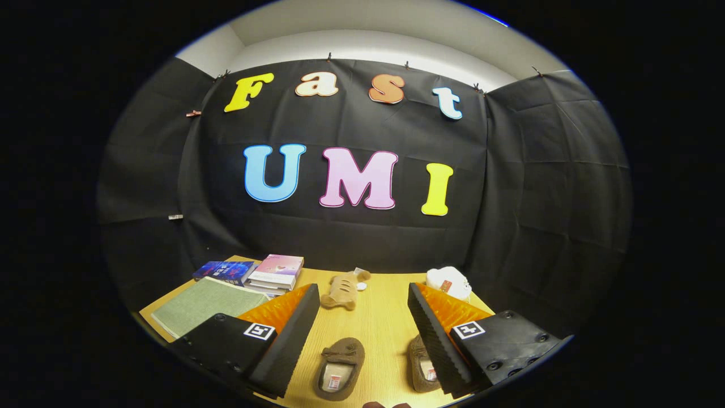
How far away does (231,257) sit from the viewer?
0.821 meters

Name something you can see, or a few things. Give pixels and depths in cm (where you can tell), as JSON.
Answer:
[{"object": "wooden table", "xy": [379, 317], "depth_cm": 47.8}, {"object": "tan plush toy", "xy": [342, 289], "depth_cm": 55.4}, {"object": "white plush", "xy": [450, 281], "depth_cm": 52.2}, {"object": "blue book", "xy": [224, 271], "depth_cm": 55.3}, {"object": "green mat", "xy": [204, 303]}]

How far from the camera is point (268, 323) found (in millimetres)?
73

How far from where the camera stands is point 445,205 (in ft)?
3.119

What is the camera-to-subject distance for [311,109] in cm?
77.4

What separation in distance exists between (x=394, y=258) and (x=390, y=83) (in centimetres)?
113.6

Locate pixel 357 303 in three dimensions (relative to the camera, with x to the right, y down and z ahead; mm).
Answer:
(-36, 360, 561)

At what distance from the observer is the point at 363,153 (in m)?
0.847

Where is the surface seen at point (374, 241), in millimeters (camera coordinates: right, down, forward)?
(35, 168, 902)

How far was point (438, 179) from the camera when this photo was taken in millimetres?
927

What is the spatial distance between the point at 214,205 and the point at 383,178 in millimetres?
947

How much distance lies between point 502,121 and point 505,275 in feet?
3.537

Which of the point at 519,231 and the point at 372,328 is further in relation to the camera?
the point at 519,231

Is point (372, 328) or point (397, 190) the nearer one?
point (372, 328)

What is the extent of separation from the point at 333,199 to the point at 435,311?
2.612 ft

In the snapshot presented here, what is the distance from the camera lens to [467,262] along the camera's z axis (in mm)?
1038

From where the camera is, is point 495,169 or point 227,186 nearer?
point 227,186

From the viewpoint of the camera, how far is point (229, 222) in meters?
0.818
